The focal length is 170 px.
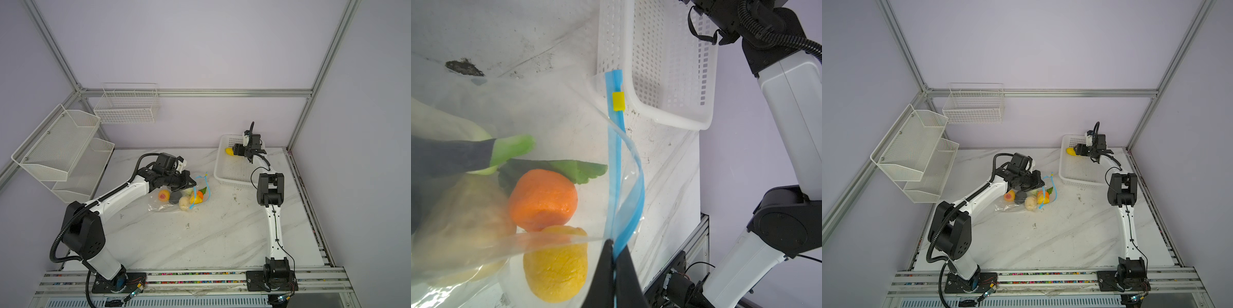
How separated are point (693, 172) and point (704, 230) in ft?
0.81

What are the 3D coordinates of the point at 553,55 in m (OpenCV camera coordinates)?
(-0.083, -0.123, 0.230)

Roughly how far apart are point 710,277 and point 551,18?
1.620 feet

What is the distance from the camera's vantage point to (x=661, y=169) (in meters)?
0.43

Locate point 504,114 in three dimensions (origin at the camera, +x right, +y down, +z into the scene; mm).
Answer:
(-128, -42, 196)

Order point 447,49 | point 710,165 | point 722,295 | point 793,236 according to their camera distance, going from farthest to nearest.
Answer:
point 710,165
point 722,295
point 793,236
point 447,49

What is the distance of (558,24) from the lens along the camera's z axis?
23.0 cm

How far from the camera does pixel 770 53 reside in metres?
0.22

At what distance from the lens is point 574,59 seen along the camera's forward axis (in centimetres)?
25.0

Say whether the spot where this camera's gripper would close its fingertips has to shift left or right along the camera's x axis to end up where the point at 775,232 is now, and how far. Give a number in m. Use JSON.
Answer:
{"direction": "right", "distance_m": 0.221}

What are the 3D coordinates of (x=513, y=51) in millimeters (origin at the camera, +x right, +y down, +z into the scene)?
(-119, -111, 198)

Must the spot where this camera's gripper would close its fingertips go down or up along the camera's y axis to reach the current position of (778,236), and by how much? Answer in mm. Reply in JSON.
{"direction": "down", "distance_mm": 57}

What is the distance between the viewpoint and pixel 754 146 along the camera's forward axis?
53.7cm

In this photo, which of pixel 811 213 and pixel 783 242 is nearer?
pixel 811 213

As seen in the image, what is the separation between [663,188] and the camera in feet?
1.46

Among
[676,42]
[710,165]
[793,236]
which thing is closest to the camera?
[793,236]

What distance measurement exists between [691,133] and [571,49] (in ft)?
1.40

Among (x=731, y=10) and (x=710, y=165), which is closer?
(x=731, y=10)

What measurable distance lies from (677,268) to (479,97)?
59.1 centimetres

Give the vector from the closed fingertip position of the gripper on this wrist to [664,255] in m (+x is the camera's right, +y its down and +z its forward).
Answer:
(0.129, 0.205, 0.374)

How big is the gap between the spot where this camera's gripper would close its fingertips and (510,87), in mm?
200

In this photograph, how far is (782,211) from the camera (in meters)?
0.23

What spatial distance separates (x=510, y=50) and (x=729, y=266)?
44.7 cm

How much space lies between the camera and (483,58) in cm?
18.0

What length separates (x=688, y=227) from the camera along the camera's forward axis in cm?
56.8

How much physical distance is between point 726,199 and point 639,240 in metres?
0.42

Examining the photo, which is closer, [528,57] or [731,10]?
[528,57]
